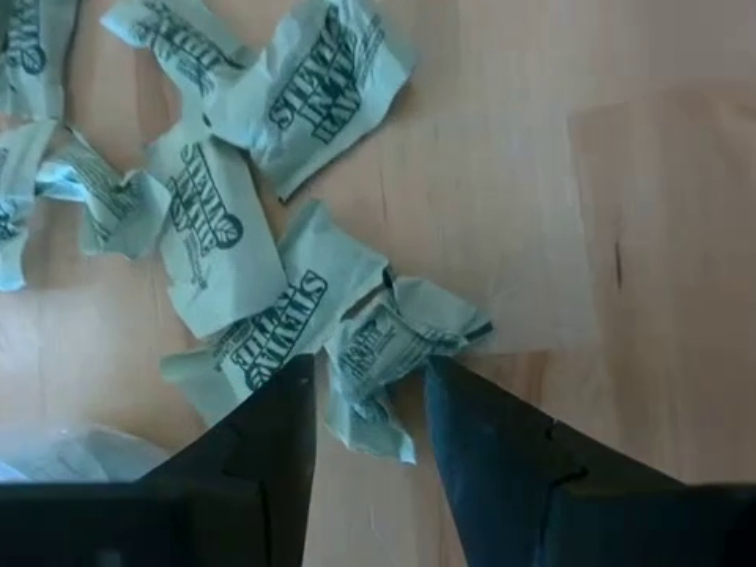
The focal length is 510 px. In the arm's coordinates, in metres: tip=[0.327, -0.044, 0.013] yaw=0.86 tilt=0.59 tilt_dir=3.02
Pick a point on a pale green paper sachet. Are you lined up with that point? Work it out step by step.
Pale green paper sachet: pixel (333, 266)
Going straight down, the gripper lands at: (373, 376)
Offset right in the image ≈ -0.009 m
Offset up in the image ≈ 0.025 m
Image right, in the arm's axes = (cos(yaw), sin(yaw)) = (cos(0.86), sin(0.86)) = (0.652, 0.758)
Image up, in the arm's axes = (-sin(yaw), cos(yaw)) = (-0.758, 0.652)
Move = offset right × image right + offset up × image up = -0.009 × (0.652, 0.758) + 0.025 × (-0.758, 0.652) = (-0.025, 0.009) m
Target = tip + move = (0.327, -0.044) + (-0.025, 0.009) = (0.302, -0.035) m
Distance to move = √((-0.025)² + 0.009²) = 0.027 m
Lined up (within 0.02 m)? 0.027 ≥ 0.02, so no
